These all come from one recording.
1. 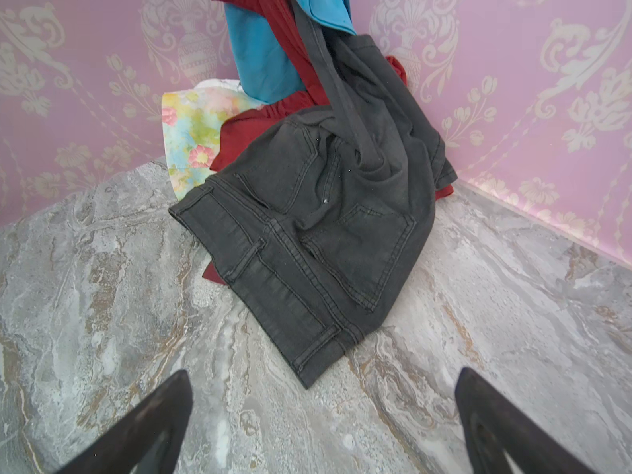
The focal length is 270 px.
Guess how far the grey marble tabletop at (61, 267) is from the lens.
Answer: 14.5 inches
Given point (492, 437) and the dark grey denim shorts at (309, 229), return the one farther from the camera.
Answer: the dark grey denim shorts at (309, 229)
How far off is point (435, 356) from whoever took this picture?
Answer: 11.3 inches
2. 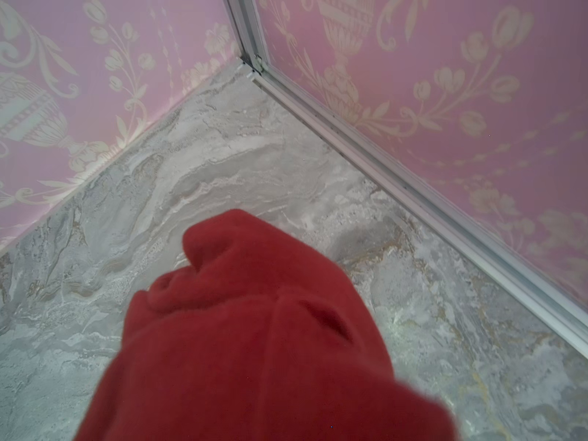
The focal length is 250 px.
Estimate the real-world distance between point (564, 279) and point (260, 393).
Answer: 13.4 inches
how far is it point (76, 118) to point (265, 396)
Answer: 17.6 inches
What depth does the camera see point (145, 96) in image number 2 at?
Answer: 14.9 inches
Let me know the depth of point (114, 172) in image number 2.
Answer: 14.6 inches
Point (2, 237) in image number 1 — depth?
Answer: 15.9 inches
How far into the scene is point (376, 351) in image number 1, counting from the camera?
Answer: 11.5 inches
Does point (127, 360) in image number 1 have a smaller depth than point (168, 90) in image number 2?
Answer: yes
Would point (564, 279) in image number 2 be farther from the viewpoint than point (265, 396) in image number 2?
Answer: yes
